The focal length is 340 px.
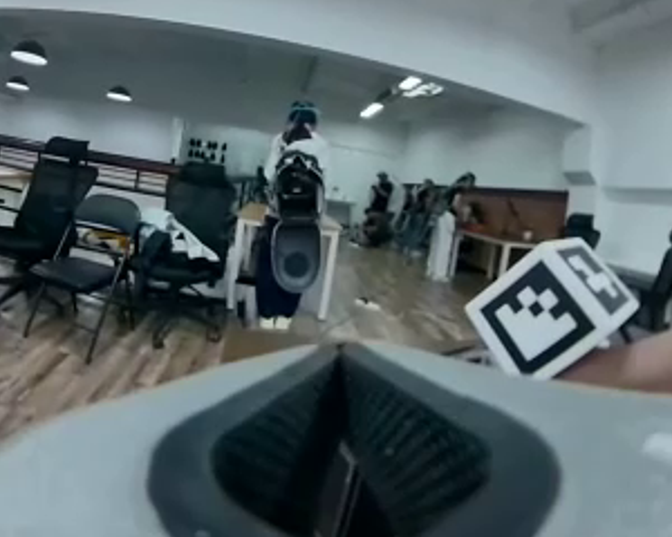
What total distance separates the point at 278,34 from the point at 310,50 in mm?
306

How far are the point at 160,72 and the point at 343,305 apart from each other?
3.929 meters

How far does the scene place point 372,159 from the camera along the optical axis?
16.370 ft

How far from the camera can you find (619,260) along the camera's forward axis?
3.123 meters

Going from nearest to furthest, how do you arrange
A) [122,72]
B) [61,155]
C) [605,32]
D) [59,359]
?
1. [59,359]
2. [61,155]
3. [605,32]
4. [122,72]

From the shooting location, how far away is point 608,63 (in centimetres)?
282.2

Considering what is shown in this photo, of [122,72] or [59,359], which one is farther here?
[122,72]

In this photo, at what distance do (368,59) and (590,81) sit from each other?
2.766m

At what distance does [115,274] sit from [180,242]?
54.2 cm

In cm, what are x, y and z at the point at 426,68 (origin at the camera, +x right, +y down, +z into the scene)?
(83.7, -174.7, 259.3)

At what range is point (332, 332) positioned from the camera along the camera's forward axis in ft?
8.848

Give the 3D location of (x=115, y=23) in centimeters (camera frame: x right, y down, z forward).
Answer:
(-199.6, -206.5, 212.1)

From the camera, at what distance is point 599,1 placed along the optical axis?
2.329 metres

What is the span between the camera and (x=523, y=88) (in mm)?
2827

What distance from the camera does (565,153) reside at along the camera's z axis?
3.476 m

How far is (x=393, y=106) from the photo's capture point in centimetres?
476.5

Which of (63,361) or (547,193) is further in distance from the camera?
(547,193)

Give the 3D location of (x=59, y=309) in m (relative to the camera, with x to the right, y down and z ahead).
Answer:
(-1.831, 0.374, 1.937)

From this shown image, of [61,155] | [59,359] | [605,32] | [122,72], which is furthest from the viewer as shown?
[122,72]

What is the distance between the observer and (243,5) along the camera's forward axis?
2.161m

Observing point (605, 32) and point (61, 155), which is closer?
point (61, 155)

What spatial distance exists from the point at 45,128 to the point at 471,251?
22.511 ft

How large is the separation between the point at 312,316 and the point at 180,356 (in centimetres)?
123.8
